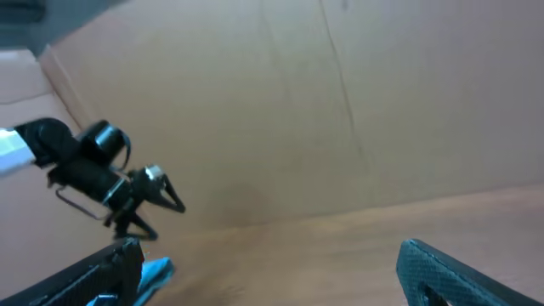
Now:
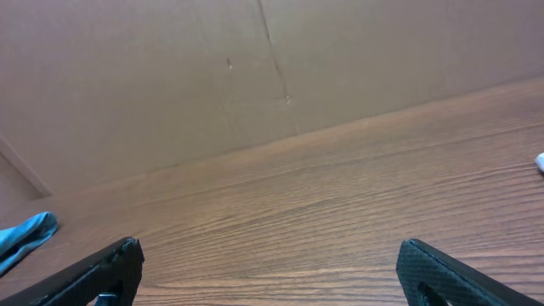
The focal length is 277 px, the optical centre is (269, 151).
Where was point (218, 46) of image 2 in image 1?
[310, 130]
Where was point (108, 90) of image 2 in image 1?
[215, 159]
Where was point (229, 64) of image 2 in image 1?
[318, 144]
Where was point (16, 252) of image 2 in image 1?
[147, 289]
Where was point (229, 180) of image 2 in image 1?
[318, 247]
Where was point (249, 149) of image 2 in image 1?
[331, 215]
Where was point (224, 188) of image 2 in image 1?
[314, 255]
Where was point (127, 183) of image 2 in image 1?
[223, 234]
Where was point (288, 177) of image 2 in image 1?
[373, 253]
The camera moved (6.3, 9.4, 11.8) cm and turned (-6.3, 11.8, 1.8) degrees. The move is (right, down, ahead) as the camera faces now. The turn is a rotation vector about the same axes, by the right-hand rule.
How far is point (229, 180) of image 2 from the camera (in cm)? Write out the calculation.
Match in image 1: (318, 247)
Lens distortion: small
Without the rotation = (318, 247) rotated by (6.3, -11.8, -1.8) degrees = (262, 212)
Shift in x = 262 − 229 = 33 px
Pixels from centre = 262 − 269 = -7 px
Depth = (focal length × move right − pixels from centre × move ahead) / shift = (277 × 6.3 − (-7) × 11.8) / 33 = (1745.1 − (-82.6)) / 33 = 1827.7 / 33 = 55.4 cm
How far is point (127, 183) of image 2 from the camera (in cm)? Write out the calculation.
Match in image 1: (223, 234)
Lens distortion: small
Without the rotation = (223, 234) rotated by (6.3, -11.8, -1.8) degrees = (166, 208)
Shift in x = 166 − 127 = 39 px
Pixels from centre = 166 − 269 = -103 px
Depth = (focal length × move right − pixels from centre × move ahead) / shift = (277 × 6.3 − (-103) × 11.8) / 39 = (1745.1 − (-1215.4)) / 39 = 2960.5 / 39 = 75.9 cm
